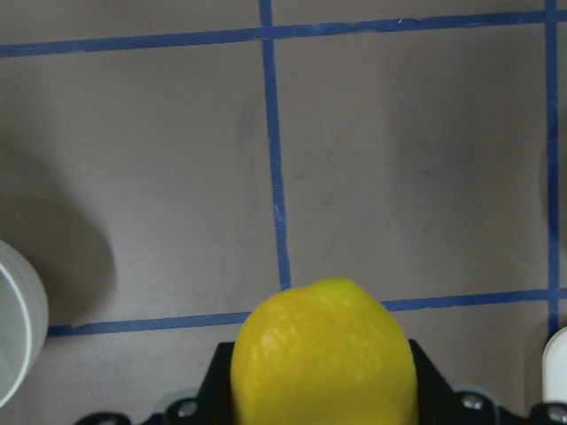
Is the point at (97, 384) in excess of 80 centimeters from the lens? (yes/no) No.
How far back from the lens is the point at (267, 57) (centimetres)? From where the picture was taken, the point at (267, 57) is about 34.0 centimeters away.
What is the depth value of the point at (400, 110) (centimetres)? The point at (400, 110) appears at a camera distance of 34.8 centimeters.
